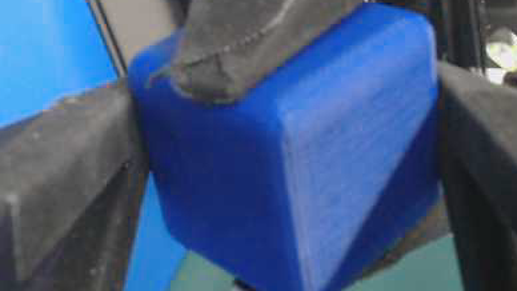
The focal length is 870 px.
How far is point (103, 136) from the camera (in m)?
0.13
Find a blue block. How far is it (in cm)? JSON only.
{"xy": [291, 184], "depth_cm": 12.7}
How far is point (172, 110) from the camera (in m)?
0.14
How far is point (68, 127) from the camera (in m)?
0.12
